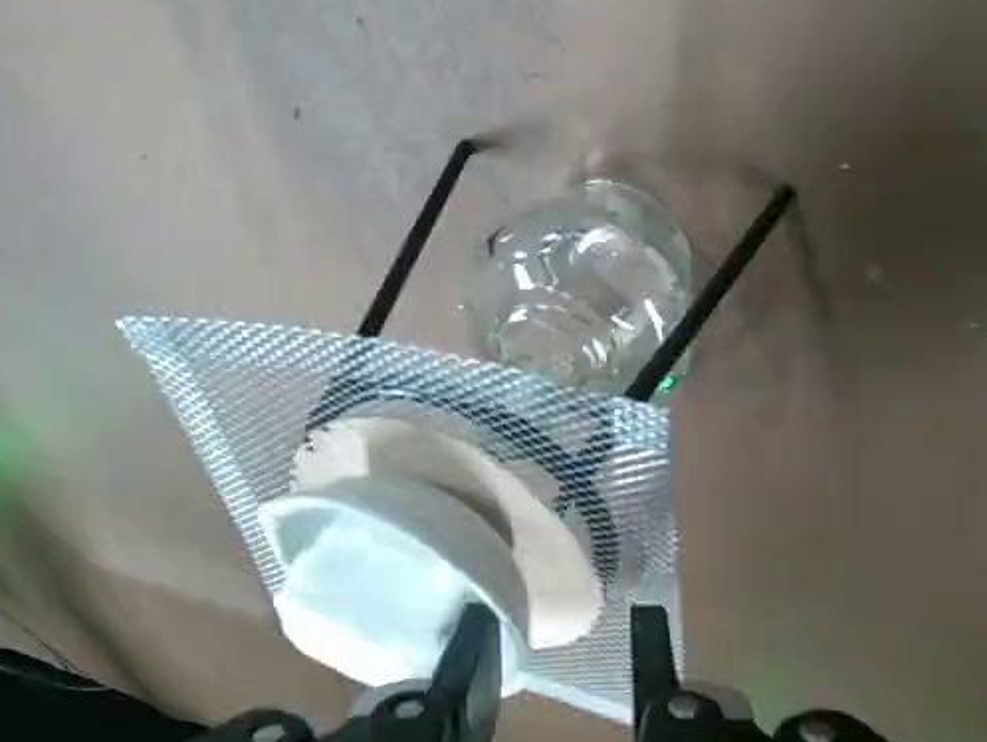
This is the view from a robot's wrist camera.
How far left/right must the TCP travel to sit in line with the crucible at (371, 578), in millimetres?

left 38

